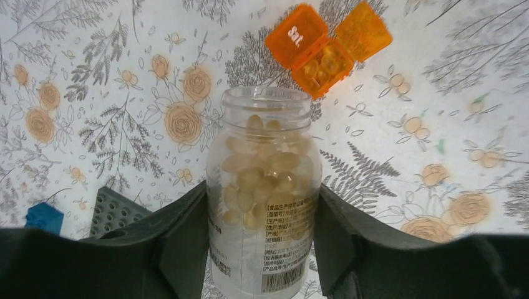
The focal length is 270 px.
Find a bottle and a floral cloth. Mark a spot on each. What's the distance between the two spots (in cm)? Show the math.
Bottle: pixel (263, 170), depth ≈ 10.0 cm
Floral cloth: pixel (120, 68), depth ≈ 25.6 cm
Gap in the image plane ≈ 16.4 cm
Depth gap = 25.6 - 10.0 = 15.6 cm
Distance = √(gap in the image plane² + depth gap²) = √(16.4² + 15.6²) = 22.6 cm
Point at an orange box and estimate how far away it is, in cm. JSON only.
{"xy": [318, 56], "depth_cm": 18.9}
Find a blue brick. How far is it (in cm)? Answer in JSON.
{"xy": [45, 217], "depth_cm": 31.8}
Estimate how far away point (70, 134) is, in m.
0.293
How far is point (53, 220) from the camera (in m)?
0.322
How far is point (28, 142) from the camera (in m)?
0.313
